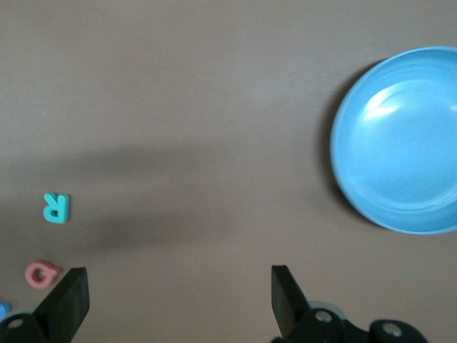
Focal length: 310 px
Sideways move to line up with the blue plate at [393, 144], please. 22.8cm right.
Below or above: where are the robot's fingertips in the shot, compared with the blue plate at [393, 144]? Below.
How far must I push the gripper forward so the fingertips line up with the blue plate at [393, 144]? Roughly 18.8cm.
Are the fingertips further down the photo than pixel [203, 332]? No.
